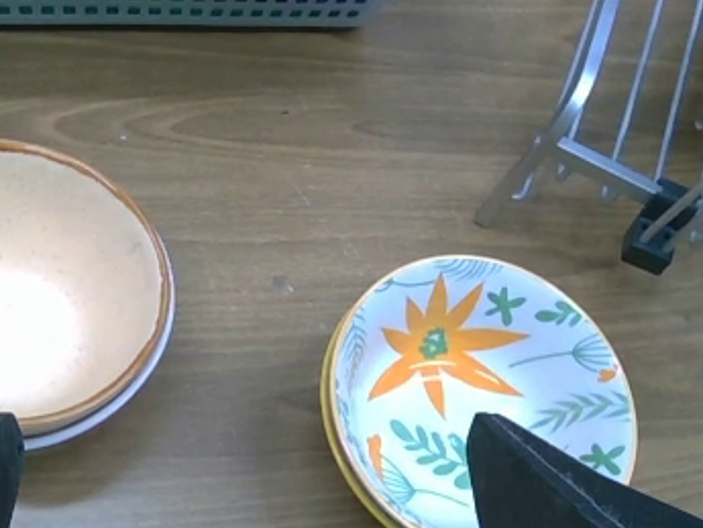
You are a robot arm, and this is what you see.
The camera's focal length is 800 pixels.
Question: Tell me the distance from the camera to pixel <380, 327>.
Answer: About 32.3cm from the camera.

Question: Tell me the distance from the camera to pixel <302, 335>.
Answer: The camera is 36.5cm from pixel <302, 335>.

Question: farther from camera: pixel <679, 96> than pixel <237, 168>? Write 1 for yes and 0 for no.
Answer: 1

